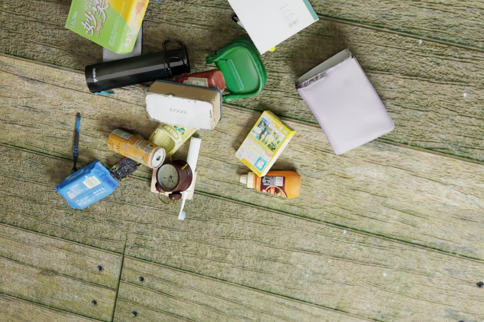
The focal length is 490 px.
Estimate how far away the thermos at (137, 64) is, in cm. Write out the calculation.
Opposite edges: (85, 79), (188, 53)
Actual size across the view ≈ 25.1 cm
Size in pixels = √((188 − 85)² + (79 − 53)²) = 106 px
Distance from the camera = focal length × actual size ÷ size in pixels = 490 × 25.1 ÷ 106 = 116.0 cm
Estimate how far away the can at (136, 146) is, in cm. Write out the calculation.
Opposite edges: (109, 136), (164, 160)
Actual size across the view ≈ 15.0 cm
Size in pixels = √((164 − 109)² + (160 − 136)²) = 60 px
Distance from the camera = focal length × actual size ÷ size in pixels = 490 × 15.0 ÷ 60 = 122.5 cm
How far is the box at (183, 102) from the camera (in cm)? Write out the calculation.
Opposite edges: (144, 98), (222, 111)
Actual size across the view ≈ 17.7 cm
Size in pixels = √((222 − 144)² + (111 − 98)²) = 79 px
Distance from the camera = focal length × actual size ÷ size in pixels = 490 × 17.7 ÷ 79 = 109.8 cm
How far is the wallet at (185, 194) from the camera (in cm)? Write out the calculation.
Opposite edges: (149, 183), (195, 185)
Actual size across the view ≈ 11.9 cm
Size in pixels = √((195 − 149)² + (185 − 183)²) = 46 px
Distance from the camera = focal length × actual size ÷ size in pixels = 490 × 11.9 ÷ 46 = 126.8 cm
